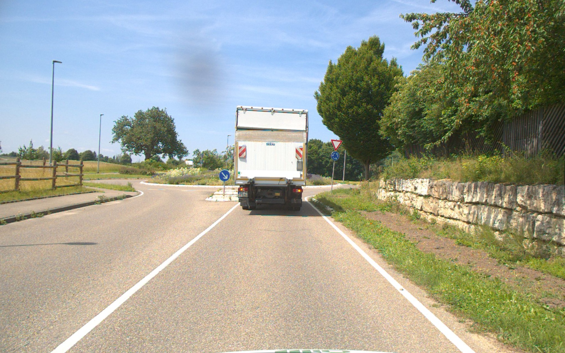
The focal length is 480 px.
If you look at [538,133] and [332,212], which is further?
[332,212]

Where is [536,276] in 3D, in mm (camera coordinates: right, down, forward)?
(3931, 1551, 7500)

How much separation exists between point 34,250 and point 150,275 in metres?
2.96

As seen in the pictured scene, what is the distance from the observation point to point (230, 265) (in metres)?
7.62

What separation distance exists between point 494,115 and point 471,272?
8591 millimetres

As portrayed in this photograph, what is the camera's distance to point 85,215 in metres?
15.2

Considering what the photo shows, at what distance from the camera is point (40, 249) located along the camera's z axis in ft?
28.1

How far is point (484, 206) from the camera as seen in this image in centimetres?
1161

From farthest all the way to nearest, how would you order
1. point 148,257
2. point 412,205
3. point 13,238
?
point 412,205 → point 13,238 → point 148,257

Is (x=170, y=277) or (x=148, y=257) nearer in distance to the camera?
(x=170, y=277)

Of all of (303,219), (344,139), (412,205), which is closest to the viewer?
(303,219)

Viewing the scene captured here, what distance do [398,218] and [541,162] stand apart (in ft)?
21.6

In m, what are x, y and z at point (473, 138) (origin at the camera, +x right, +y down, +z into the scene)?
(6.79, -1.21, 17.31)

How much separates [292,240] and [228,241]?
56.9 inches

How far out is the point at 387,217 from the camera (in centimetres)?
1669

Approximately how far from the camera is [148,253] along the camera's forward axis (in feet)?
27.7

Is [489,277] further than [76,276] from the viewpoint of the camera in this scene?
Yes

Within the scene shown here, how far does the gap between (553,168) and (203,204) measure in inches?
599

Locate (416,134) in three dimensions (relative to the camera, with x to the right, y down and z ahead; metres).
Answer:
(5.69, -1.66, 20.92)

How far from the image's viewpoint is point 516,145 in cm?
1425

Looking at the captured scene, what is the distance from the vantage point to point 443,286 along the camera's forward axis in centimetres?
636

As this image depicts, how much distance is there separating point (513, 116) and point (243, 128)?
884 centimetres

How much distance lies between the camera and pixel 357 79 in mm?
31890
